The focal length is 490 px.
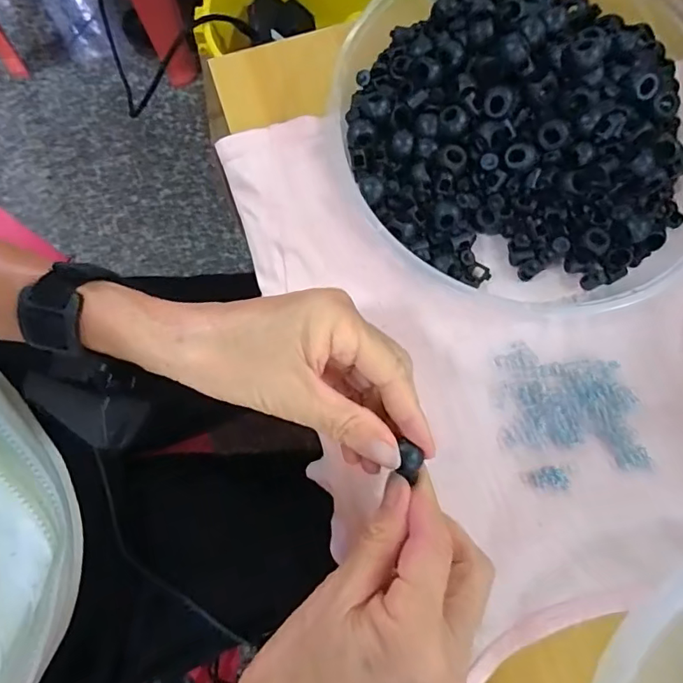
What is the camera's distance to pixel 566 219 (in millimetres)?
300

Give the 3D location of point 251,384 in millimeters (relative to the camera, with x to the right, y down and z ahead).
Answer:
(-41, 19, 220)

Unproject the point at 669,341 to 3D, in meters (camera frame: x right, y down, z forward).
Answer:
(0.193, -0.001, 0.304)

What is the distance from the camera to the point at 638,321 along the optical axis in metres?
0.30

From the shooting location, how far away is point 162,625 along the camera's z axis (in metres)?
0.38

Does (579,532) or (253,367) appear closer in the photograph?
(253,367)

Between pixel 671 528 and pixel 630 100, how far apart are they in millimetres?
240

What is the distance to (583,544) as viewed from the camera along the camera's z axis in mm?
277

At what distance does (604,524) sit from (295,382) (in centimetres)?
19.2

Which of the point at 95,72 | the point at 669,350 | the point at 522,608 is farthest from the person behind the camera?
the point at 95,72

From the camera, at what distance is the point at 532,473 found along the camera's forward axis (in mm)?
284

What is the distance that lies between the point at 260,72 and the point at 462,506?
310mm

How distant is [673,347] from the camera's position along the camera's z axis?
30.4 cm

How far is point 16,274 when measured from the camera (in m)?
0.24

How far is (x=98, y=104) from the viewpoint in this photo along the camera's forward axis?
0.88m

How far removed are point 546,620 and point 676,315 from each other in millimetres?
190

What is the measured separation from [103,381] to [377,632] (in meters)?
0.18

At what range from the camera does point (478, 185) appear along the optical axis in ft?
0.98

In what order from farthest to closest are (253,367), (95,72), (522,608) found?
(95,72) → (522,608) → (253,367)

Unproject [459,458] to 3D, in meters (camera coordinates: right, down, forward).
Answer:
(0.065, 0.065, 0.282)

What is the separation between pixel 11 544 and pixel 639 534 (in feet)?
1.14

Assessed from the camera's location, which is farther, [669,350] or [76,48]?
[76,48]
